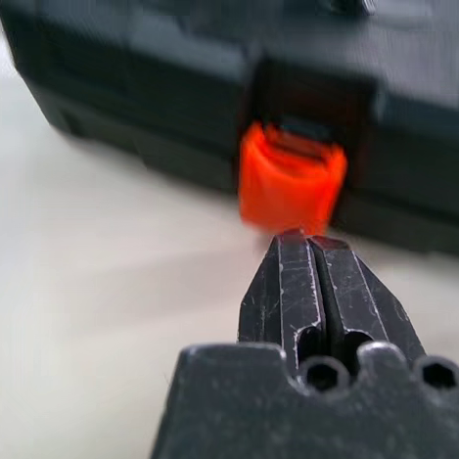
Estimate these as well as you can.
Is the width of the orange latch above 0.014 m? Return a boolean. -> true
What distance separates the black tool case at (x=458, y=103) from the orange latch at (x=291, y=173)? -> 0.050 m
